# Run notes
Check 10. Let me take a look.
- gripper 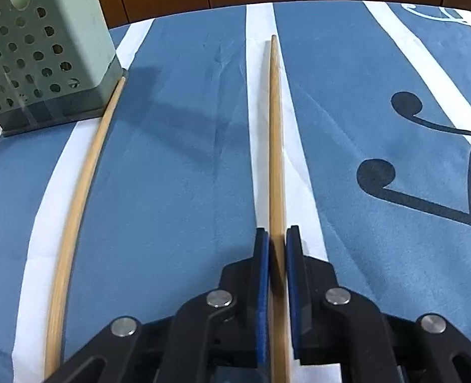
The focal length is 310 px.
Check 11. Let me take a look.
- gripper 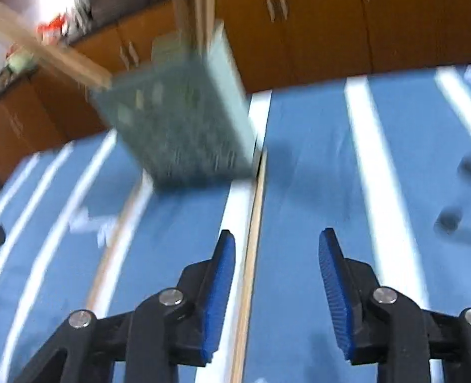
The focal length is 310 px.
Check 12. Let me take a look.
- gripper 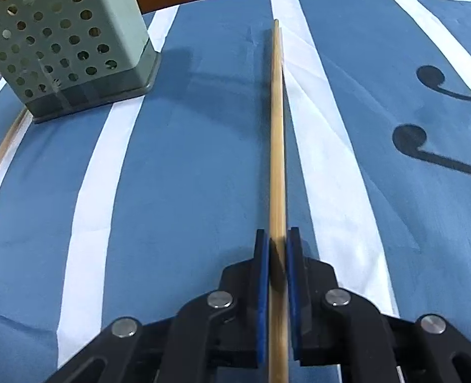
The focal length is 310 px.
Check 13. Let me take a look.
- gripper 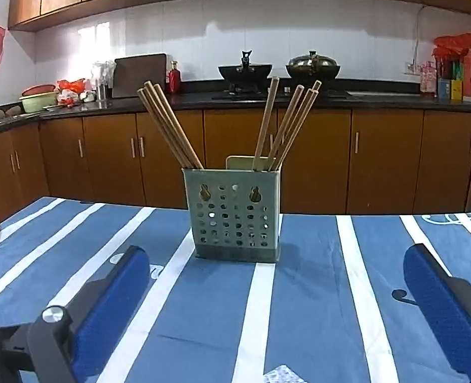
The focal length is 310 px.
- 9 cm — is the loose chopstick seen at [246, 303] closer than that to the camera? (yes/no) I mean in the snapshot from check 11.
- no
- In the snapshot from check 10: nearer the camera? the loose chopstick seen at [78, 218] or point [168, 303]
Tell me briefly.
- Point [168, 303].
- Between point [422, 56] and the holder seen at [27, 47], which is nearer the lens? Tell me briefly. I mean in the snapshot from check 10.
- Pretty sure it's the holder seen at [27, 47].
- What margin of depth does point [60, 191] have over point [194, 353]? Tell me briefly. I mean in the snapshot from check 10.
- Close to 11.0 cm.
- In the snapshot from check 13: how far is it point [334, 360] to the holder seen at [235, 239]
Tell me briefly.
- Approximately 22.6 cm.
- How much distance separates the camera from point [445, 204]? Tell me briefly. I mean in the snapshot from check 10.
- Its depth is about 12.7 cm.
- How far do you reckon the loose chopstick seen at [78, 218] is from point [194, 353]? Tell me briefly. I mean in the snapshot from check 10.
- Roughly 12.2 cm in a straight line.
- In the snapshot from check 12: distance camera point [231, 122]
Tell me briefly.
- Its depth is about 18.0 cm.
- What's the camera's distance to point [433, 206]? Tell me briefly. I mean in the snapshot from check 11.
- Estimated at 21.3 cm.
